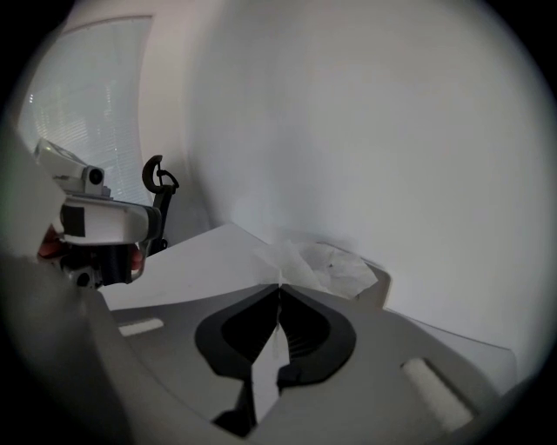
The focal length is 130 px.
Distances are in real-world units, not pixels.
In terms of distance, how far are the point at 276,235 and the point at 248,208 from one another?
113 mm

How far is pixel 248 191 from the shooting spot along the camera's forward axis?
32.2cm

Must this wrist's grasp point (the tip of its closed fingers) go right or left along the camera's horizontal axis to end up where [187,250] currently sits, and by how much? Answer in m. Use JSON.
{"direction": "left", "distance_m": 0.233}

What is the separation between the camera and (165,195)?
0.42m

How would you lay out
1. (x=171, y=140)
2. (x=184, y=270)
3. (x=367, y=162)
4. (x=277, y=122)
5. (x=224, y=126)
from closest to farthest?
(x=367, y=162) < (x=277, y=122) < (x=184, y=270) < (x=224, y=126) < (x=171, y=140)

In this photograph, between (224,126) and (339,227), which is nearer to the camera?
(339,227)

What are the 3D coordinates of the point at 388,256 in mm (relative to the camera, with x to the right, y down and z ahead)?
(147, 48, 145)

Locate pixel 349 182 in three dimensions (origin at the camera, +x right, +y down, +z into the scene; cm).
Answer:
(8.9, -5.0, 15.3)

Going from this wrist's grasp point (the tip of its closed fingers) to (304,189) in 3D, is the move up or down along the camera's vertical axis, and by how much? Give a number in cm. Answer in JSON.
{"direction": "up", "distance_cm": 10.4}

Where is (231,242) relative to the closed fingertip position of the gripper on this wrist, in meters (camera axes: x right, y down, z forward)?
(-0.122, 0.006, 0.234)

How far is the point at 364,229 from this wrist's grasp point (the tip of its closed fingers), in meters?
0.14

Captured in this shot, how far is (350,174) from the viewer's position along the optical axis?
0.15 metres

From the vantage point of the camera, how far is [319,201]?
0.19m

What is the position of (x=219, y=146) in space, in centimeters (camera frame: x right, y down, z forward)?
(-18.3, -22.8, 34.9)

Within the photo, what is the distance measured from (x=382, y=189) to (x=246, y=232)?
1.127ft

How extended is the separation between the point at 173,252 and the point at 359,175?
0.42 meters

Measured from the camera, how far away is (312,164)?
181 mm

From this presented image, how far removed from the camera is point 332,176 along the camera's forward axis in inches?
6.56

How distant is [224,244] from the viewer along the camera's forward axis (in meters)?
0.33

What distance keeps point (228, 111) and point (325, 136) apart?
27.8 cm

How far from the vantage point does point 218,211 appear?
1.778ft

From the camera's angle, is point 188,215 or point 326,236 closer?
point 326,236

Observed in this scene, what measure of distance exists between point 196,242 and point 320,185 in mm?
344

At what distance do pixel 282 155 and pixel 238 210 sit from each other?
0.25m

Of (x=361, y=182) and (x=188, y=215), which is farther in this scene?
(x=188, y=215)

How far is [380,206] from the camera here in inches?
5.32

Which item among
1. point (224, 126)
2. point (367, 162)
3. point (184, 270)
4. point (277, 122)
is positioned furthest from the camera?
point (224, 126)
